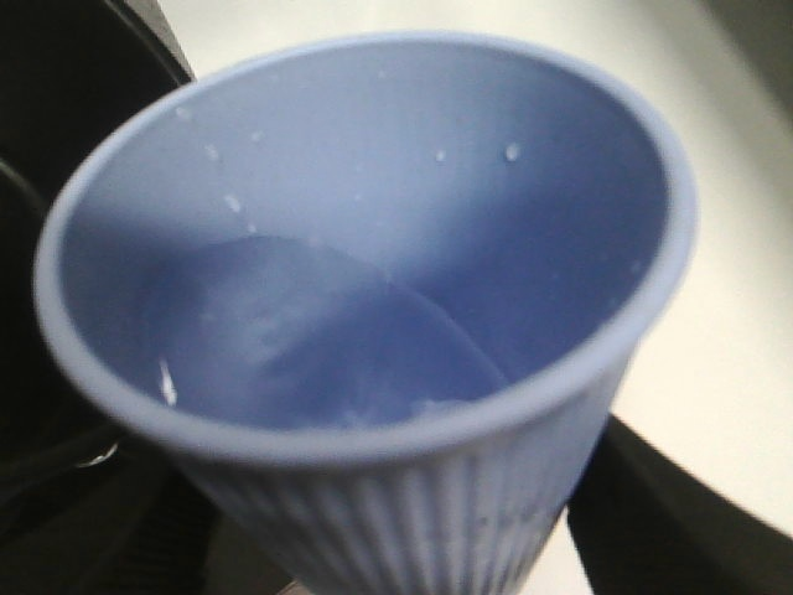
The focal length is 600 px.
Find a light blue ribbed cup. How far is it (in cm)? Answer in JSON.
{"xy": [409, 508], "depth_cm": 6.3}
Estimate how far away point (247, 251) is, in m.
0.114
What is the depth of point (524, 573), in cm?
10.0
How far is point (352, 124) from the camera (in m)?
0.107
